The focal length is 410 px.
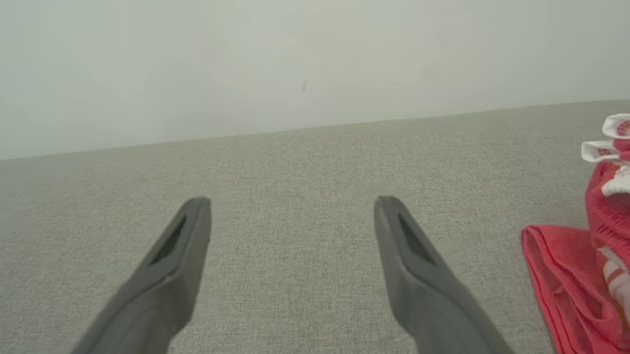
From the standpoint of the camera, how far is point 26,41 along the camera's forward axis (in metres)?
0.579

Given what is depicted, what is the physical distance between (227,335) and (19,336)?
133 mm

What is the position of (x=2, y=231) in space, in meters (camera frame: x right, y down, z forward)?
(-0.266, 0.047, 0.341)

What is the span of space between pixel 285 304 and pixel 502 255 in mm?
136

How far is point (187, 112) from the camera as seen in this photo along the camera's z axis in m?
0.625

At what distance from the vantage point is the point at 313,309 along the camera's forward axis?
238 millimetres

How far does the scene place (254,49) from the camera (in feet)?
1.863

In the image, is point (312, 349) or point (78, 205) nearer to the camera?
point (312, 349)

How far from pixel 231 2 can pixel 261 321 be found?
44.0cm

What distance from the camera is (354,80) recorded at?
1.913ft

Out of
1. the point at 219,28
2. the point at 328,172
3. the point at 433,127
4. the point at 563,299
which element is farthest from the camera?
the point at 219,28

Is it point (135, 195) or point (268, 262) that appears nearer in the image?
point (268, 262)

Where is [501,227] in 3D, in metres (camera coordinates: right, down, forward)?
(0.123, 0.034, 0.275)

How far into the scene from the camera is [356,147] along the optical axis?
39.5cm

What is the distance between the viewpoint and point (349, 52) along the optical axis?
56.2 cm

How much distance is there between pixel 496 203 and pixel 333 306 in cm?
14.3

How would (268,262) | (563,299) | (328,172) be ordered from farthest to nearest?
(328,172)
(268,262)
(563,299)

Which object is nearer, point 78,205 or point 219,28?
point 78,205

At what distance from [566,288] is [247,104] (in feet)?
1.613

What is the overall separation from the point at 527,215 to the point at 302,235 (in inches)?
6.05

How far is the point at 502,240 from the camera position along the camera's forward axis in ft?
0.872

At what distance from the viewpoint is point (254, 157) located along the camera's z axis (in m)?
0.401

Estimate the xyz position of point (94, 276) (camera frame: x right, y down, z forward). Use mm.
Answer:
(-151, 68, 280)
